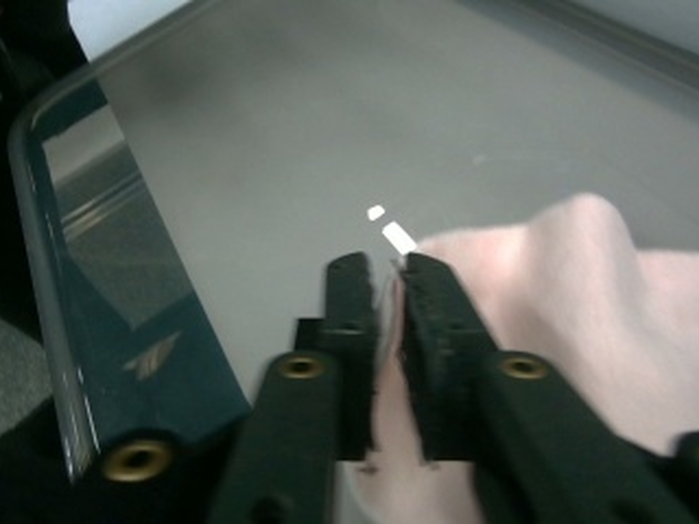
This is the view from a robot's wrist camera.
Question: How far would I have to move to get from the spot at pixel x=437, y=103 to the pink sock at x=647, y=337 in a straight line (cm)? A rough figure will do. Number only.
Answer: 12

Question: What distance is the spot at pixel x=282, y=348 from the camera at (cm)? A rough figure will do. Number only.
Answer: 15

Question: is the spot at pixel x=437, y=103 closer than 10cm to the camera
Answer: No

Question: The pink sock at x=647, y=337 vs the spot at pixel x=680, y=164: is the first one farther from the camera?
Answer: No

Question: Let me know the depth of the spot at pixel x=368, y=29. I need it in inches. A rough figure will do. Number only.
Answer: 9

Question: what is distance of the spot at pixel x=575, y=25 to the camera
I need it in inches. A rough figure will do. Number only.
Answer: 7

